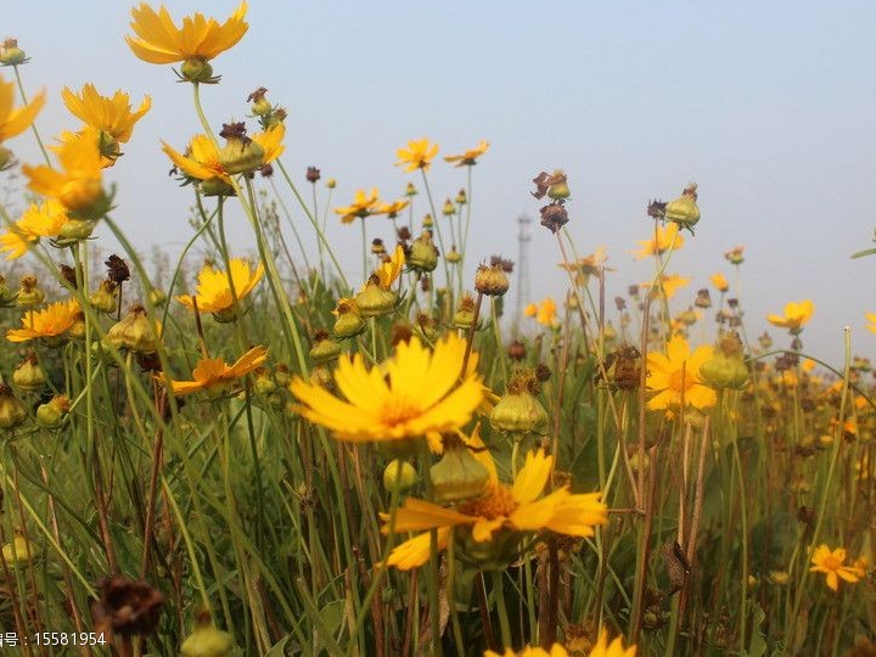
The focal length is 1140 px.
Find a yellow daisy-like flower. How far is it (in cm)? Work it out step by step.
Position in the image: (499, 511)
Opposite edges: (387, 526), (599, 494)
Span in pixels = sqrt((599 - 387)^2 + (526 - 494)^2) = 214 px
True span: about 5.0 cm
Distance = focal length * true span / span in pixels = 1140 * 5.0 / 214 = 26.6 cm
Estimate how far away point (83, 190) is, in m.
0.248
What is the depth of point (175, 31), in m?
0.365
